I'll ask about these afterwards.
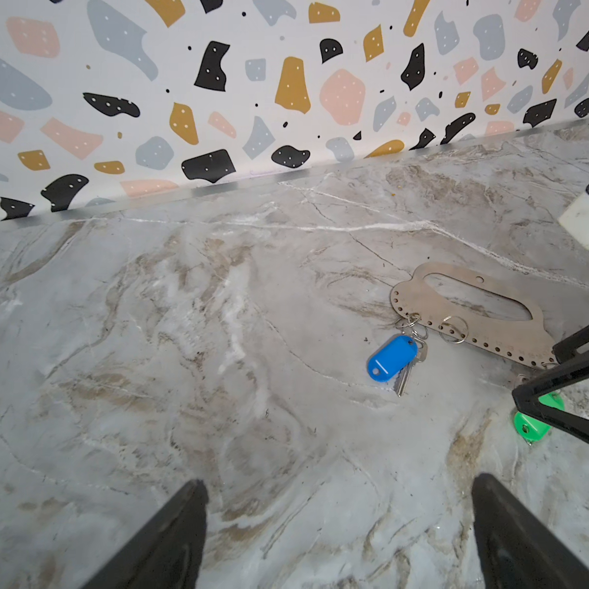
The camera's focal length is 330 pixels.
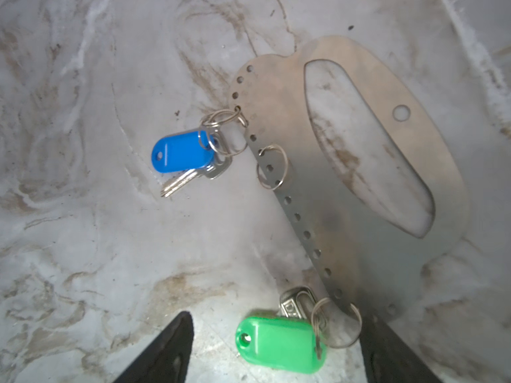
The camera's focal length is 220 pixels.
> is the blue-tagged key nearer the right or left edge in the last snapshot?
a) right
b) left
b
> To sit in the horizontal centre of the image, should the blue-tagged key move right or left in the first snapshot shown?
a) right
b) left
b
